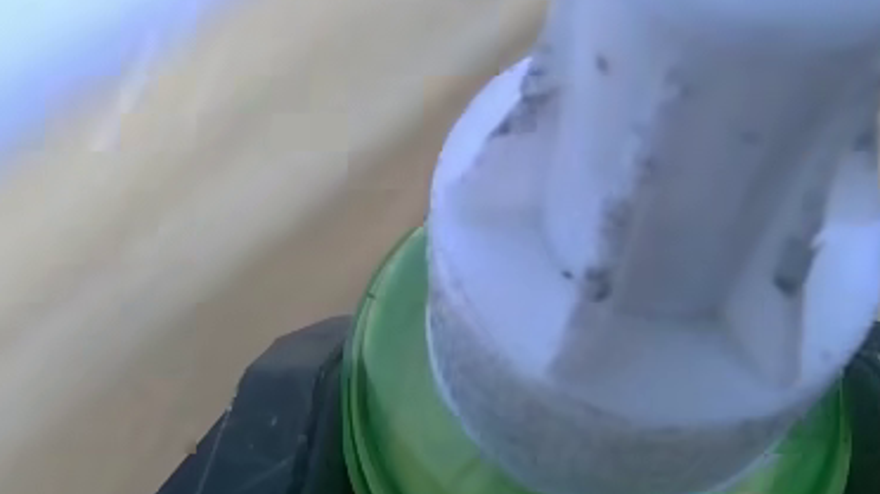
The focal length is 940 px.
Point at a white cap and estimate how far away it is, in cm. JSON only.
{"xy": [722, 294], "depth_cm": 5.5}
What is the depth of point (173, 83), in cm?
22.0
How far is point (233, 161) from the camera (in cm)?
20.6
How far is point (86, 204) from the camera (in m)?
0.202
